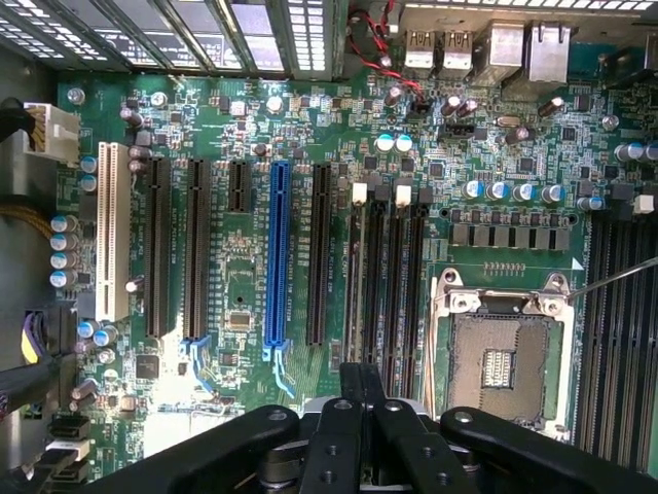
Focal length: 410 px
1. Is pixel (515, 91) in front of pixel (340, 439), as seen from the camera?
No.
2. Estimate depth: pixel (147, 242). Give it in inches.
7.8
3. What is the direct line distance between the empty processor socket at (500, 361) and pixel (515, 91)? Give it in inches.
5.3
4. Compute the depth of the empty processor socket at (500, 361) in camera coordinates. Give it in inches.
8.2
5. How distant is pixel (147, 242) from pixel (567, 143)? Give it in inches.
8.6
6. How far does the camera sit from pixel (336, 239)? Give it in inches.
8.2
